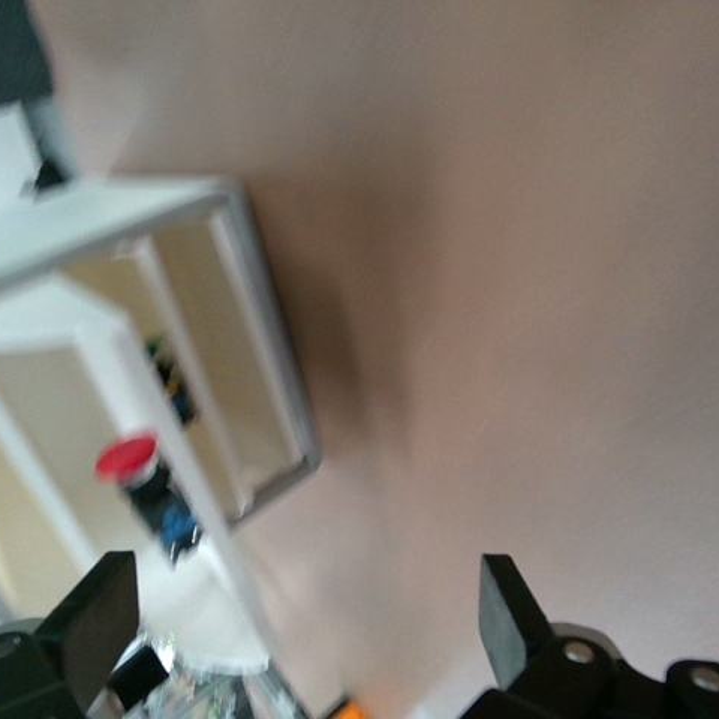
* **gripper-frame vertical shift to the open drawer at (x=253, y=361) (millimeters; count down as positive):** -34
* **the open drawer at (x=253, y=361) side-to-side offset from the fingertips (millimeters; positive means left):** 72
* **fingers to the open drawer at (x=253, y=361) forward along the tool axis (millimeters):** 366
